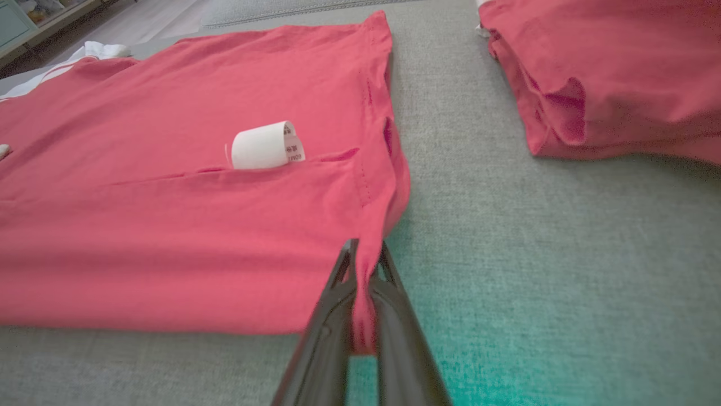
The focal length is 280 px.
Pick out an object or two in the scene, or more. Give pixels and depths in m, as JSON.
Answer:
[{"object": "garment", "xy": [168, 141], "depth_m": 0.160}]

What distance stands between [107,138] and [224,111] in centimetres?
7.7

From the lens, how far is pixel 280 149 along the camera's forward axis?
12.6 cm

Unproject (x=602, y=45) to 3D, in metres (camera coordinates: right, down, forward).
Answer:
(0.110, -0.082, 0.121)

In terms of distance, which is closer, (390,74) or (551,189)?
(551,189)

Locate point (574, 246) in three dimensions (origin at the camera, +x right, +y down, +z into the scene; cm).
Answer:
(8.3, 0.8, 10.7)

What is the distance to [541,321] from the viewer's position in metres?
0.10

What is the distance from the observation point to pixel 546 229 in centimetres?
11.1

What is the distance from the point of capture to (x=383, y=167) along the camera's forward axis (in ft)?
0.36

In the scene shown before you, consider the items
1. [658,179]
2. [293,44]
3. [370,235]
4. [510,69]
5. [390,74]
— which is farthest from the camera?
[293,44]

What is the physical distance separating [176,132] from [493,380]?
0.20 m

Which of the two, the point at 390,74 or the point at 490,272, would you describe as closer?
the point at 490,272

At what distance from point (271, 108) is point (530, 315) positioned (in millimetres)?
170

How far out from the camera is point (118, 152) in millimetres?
161

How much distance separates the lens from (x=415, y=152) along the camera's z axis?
0.14 meters

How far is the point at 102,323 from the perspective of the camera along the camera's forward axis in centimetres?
10.9

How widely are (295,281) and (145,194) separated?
0.309ft

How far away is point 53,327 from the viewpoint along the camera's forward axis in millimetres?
114
